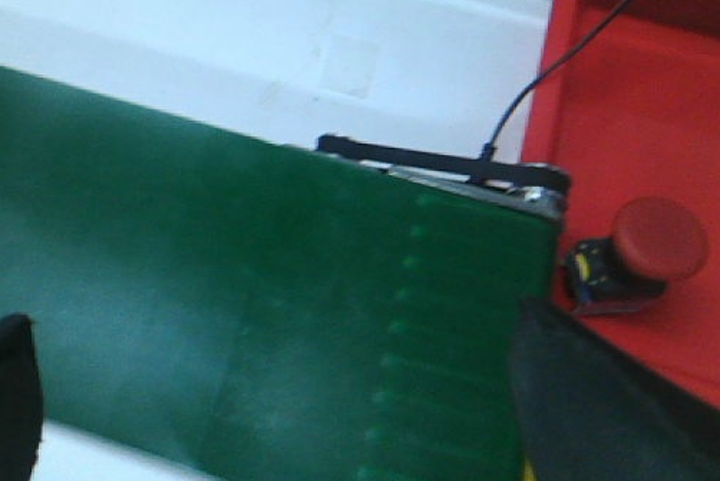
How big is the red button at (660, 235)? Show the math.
True size ~ 3.4 cm
Endpoints: (660, 198), (660, 279)
Size in the image = 279 - 198 = 81 px
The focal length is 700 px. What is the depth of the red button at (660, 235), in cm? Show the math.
Distance = focal length * true size / size in the image = 700 * 3.4 / 81 = 29.4 cm
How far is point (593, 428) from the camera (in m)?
0.090
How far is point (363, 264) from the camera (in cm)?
30.1
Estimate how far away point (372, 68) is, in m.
0.426
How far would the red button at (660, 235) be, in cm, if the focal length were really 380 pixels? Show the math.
Distance = focal length * true size / size in the image = 380 * 3.4 / 81 = 16.0 cm
